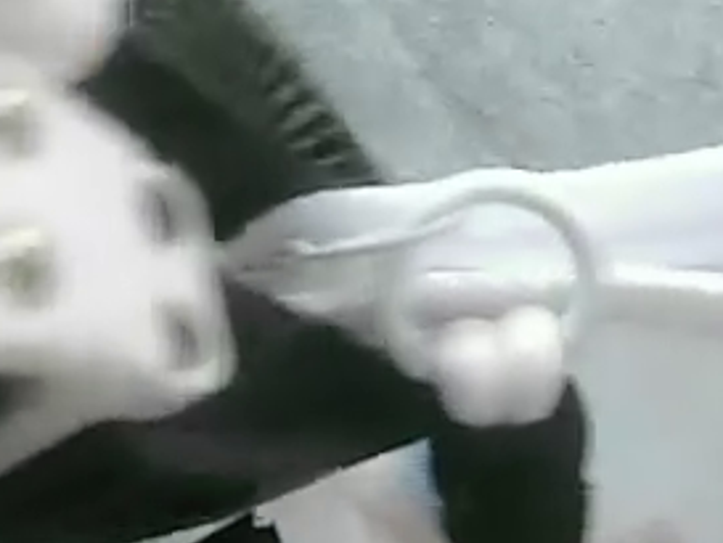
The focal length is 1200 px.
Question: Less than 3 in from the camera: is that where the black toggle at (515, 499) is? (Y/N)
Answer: N.

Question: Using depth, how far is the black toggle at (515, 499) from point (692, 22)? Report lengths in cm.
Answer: 34.4 cm.

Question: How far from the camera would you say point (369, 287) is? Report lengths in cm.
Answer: 13.7 cm.

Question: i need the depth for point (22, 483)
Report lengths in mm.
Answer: 97 mm.

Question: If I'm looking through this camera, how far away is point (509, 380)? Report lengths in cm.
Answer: 12.6 cm.

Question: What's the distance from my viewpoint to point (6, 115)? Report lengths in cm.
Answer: 8.9 cm.

